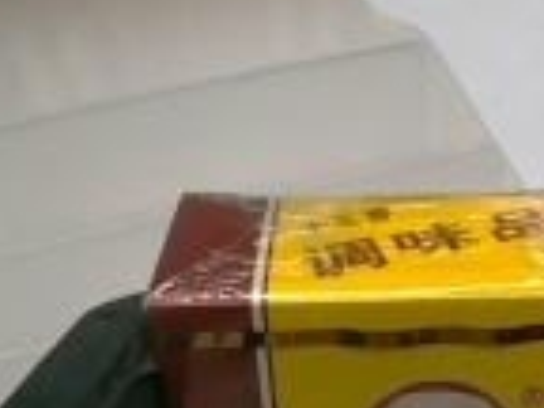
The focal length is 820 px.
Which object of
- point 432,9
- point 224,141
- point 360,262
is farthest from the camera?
point 432,9

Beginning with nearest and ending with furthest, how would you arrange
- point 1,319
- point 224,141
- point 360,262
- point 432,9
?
point 360,262 < point 1,319 < point 224,141 < point 432,9

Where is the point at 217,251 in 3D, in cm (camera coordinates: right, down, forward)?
(-0.5, 0.5, 8.6)

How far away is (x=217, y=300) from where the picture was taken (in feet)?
0.256

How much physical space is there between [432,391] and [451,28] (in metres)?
0.291

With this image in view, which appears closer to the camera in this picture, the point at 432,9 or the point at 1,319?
the point at 1,319

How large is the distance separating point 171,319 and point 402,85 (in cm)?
16.9

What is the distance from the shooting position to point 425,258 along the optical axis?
0.081 metres

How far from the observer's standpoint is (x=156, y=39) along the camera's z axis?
0.838 ft

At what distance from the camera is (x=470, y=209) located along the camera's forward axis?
0.089 metres

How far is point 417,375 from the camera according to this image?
7.8 centimetres

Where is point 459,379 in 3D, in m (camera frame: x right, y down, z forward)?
(0.018, 0.017, 0.078)

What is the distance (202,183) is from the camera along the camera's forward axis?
0.814 feet

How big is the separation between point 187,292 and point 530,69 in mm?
275

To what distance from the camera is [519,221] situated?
86 mm

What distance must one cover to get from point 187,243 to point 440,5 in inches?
11.85

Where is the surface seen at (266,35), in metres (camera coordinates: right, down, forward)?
(-0.001, -0.051, 0.260)

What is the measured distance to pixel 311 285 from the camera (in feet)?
0.257

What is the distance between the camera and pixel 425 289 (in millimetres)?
76
